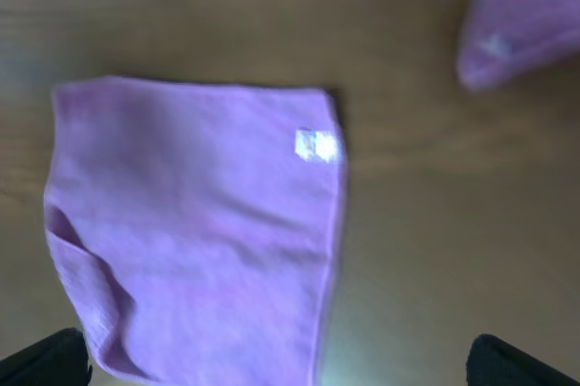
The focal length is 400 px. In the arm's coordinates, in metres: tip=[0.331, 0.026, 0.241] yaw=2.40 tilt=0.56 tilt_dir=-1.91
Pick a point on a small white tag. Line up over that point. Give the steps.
Small white tag: at (317, 145)
Where the gripper would land: (346, 282)
Error right in the picture ≈ -0.024 m
Error up in the picture ≈ 0.121 m
Picture right, in the arm's axes = (cos(yaw), sin(yaw)) = (cos(2.40), sin(2.40)) = (-0.737, 0.675)
Picture up, in the arm's axes = (-sin(yaw), cos(yaw)) = (-0.675, -0.737)
Move = error right × picture right + error up × picture up = -0.024 × (-0.737, 0.675) + 0.121 × (-0.675, -0.737) = (-0.064, -0.105) m
Goal = tip + move = (0.331, 0.026) + (-0.064, -0.105) = (0.267, -0.079) m
Length of the move = √((-0.064)² + (-0.105)²) = 0.123 m
Lined up already (within 0.02 m)? 0.123 ≥ 0.02, so no
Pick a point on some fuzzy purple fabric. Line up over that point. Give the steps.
Fuzzy purple fabric: at (523, 34)
Where the gripper would land: (346, 282)
Error right in the picture ≈ 0.139 m
Error up in the picture ≈ 0.194 m
Picture right, in the arm's axes = (cos(yaw), sin(yaw)) = (cos(2.40), sin(2.40)) = (-0.737, 0.675)
Picture up, in the arm's axes = (-sin(yaw), cos(yaw)) = (-0.675, -0.737)
Move = error right × picture right + error up × picture up = 0.139 × (-0.737, 0.675) + 0.194 × (-0.675, -0.737) = (-0.233, -0.049) m
Goal = tip + move = (0.331, 0.026) + (-0.233, -0.049) = (0.098, -0.023) m
Length of the move = √((-0.233)² + (-0.049)²) = 0.238 m
Lined up already (within 0.02 m)? 0.238 ≥ 0.02, so no
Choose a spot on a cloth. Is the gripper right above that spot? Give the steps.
Cloth: at (195, 193)
Where the gripper would land: (346, 282)
Error right in the picture ≈ -0.142 m
Error up in the picture ≈ 0.083 m
Picture right, in the arm's axes = (cos(yaw), sin(yaw)) = (cos(2.40), sin(2.40)) = (-0.737, 0.675)
Picture up, in the arm's axes = (-sin(yaw), cos(yaw)) = (-0.675, -0.737)
Move = error right × picture right + error up × picture up = -0.142 × (-0.737, 0.675) + 0.083 × (-0.675, -0.737) = (0.049, -0.157) m
Goal = tip + move = (0.331, 0.026) + (0.049, -0.157) = (0.380, -0.131) m
Length of the move = √(0.049² + (-0.157)²) = 0.164 m
Lined up (within 0.02 m)? 0.164 ≥ 0.02, so no
